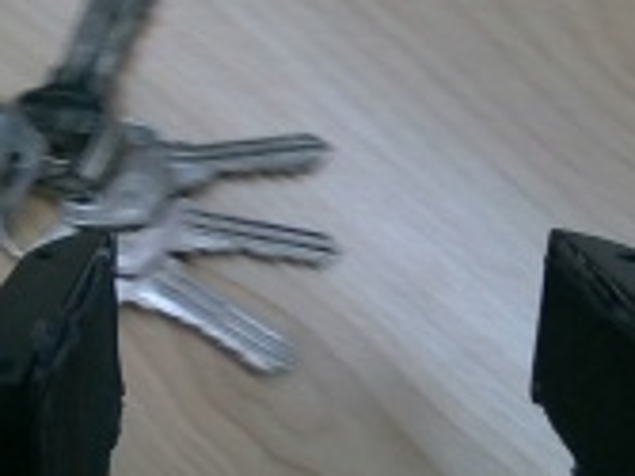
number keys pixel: No number keys visible
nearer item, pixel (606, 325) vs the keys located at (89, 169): pixel (606, 325)
